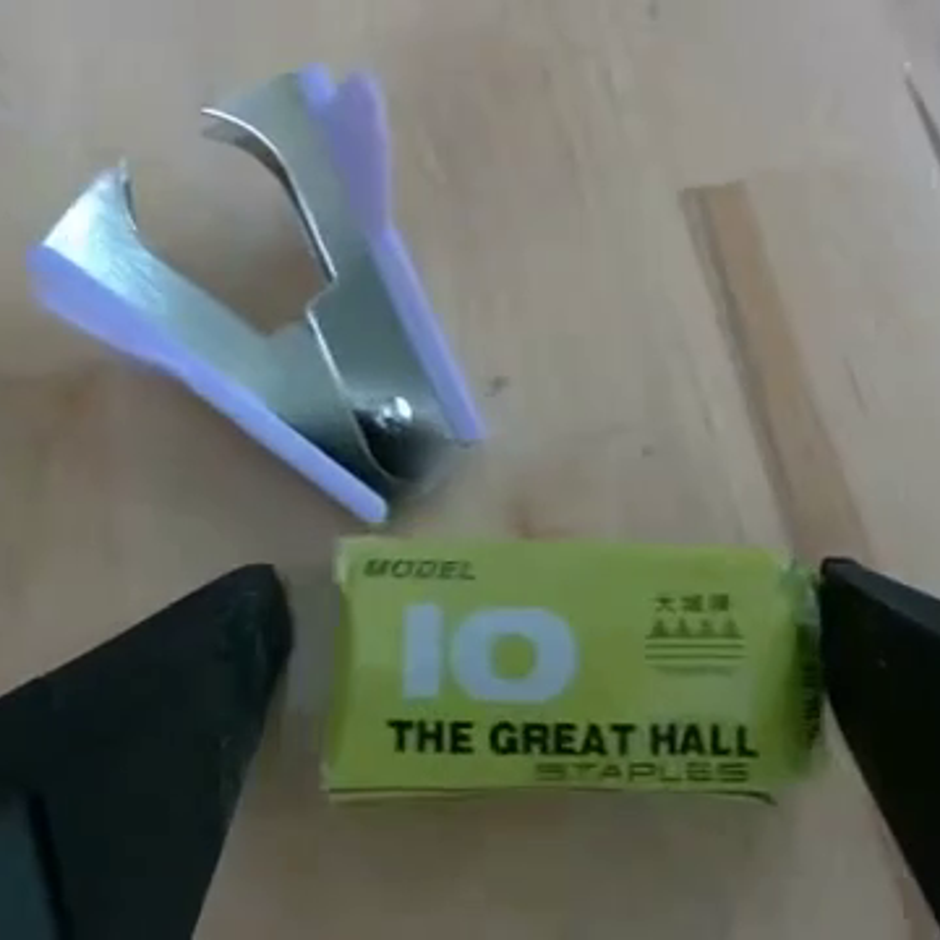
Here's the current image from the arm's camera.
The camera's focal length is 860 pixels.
<question>how much left or right till im lined up with the purple staple remover seen at (x=343, y=390)
(Unit: cm)</question>
<answer>2.7 left</answer>
<question>Based on the wrist camera, what up or down move of the end effector aligns it with the purple staple remover seen at (x=343, y=390), in cm?</question>
<answer>2.8 up</answer>
